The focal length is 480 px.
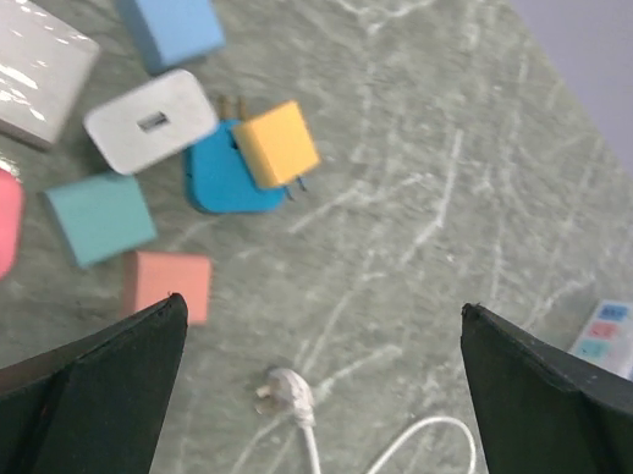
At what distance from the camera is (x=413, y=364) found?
17.55 inches

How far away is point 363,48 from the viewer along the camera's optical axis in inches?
15.28

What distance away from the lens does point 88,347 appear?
0.103 metres

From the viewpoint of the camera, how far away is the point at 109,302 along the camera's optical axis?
277 millimetres

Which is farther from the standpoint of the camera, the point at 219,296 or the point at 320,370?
the point at 320,370

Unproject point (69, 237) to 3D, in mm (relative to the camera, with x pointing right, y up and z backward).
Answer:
(-122, 0, -242)

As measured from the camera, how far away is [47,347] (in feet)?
0.850

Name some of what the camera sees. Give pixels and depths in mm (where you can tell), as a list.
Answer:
- yellow block (276, 142): 291 mm
- thin white cord (315, 464)
- big white charger (14, 58): 221 mm

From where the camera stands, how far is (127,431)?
4.35 inches

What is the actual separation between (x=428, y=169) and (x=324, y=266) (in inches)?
5.90

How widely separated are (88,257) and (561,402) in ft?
0.761

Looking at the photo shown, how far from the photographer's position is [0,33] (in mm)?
218

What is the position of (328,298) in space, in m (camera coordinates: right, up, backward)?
(0.009, -0.049, -0.377)

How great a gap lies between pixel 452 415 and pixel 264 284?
0.923 feet

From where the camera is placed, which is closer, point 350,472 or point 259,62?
point 259,62

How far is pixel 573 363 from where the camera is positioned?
0.092 meters

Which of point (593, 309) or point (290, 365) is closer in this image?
point (290, 365)

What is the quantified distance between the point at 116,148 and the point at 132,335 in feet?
0.451
